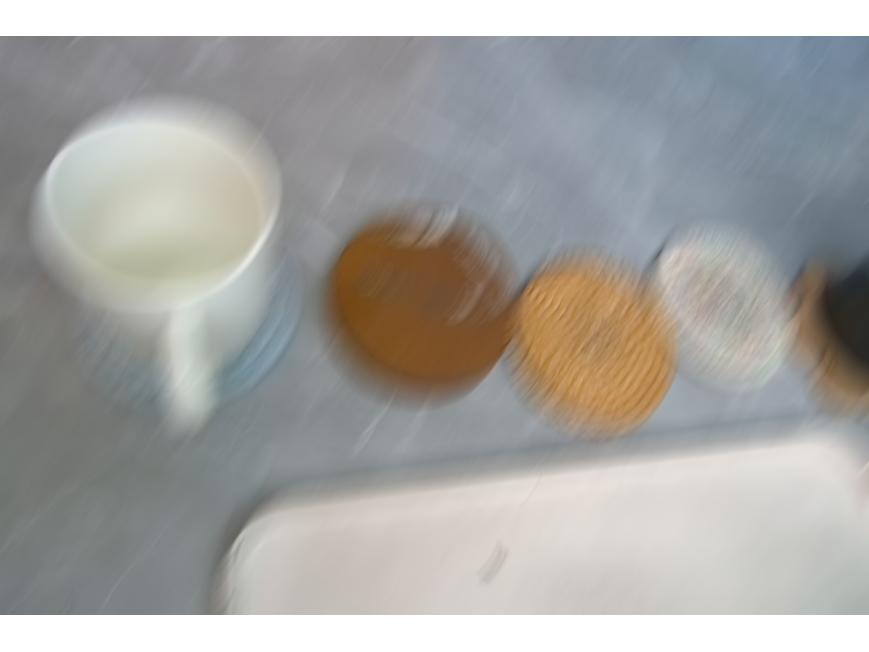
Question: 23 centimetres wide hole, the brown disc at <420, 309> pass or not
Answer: Yes

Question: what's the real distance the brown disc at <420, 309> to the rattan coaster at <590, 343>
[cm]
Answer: 10.9 centimetres

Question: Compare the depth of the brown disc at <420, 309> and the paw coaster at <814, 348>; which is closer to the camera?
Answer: The brown disc

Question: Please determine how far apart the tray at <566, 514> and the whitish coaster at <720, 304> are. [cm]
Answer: 18.5 centimetres

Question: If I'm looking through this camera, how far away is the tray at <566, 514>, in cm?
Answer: 33.5 centimetres

